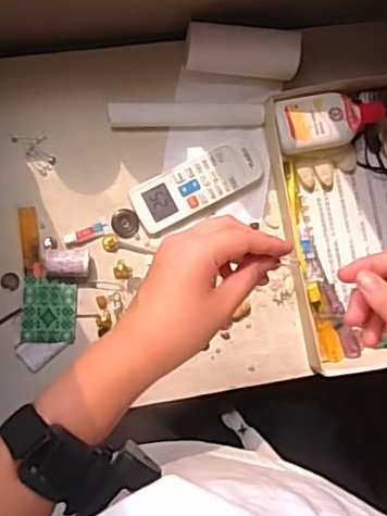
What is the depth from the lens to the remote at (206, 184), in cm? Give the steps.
Edges: (137, 217), (259, 154)
Real span parallel to the image plane: about 15.3 cm
Span in pixels = sqrt((259 - 137)^2 + (217 - 154)^2) = 137 px
Focal length: about 610 px
Distance = focal length * real span / span in pixels = 610 * 15.3 / 137 = 68.1 cm
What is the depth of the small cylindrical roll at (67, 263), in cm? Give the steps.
Edges: (42, 264), (91, 265)
Real span parallel to the image plane: about 5.2 cm
Span in pixels = sqrt((91 - 42)^2 + (265 - 264)^2) = 49 px
Distance = focal length * real span / span in pixels = 610 * 5.2 / 49 = 64.7 cm
